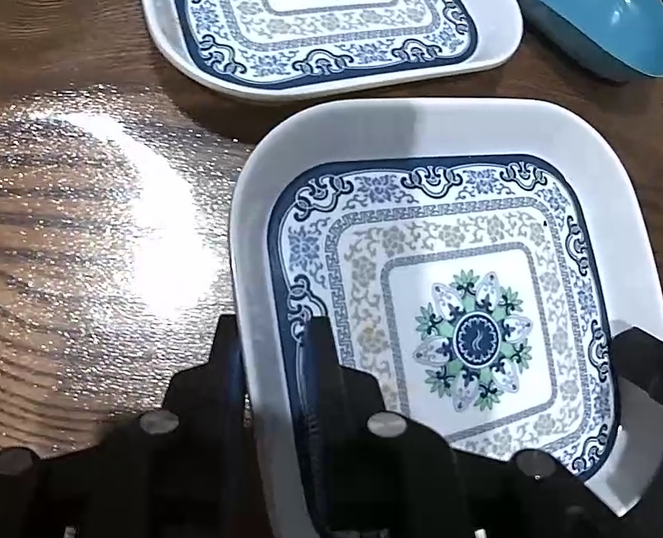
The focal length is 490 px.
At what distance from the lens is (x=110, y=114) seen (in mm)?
138

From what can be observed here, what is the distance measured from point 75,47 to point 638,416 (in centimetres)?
24.6

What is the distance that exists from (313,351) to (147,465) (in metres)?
0.050

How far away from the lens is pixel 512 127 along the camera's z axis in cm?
15.7

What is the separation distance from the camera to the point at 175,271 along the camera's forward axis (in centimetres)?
13.3

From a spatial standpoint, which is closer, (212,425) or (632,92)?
(212,425)

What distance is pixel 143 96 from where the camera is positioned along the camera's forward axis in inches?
5.59

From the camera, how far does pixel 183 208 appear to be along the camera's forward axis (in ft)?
0.452

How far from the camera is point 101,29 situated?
143mm

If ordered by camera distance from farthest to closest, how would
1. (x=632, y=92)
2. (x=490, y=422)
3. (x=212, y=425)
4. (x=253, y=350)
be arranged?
(x=632, y=92) → (x=490, y=422) → (x=253, y=350) → (x=212, y=425)

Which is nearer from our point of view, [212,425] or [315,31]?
[212,425]

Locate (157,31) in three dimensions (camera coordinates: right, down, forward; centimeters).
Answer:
(-5.1, -7.0, 12.4)

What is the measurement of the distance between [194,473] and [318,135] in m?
0.097

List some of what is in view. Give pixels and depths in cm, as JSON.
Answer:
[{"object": "table", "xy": [31, 200], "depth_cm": 12.6}]

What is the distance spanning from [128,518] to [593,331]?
159 mm

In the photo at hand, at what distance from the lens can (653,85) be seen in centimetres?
21.7

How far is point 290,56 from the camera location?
0.155 meters

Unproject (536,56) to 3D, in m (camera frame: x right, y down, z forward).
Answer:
(0.097, -0.094, 0.193)
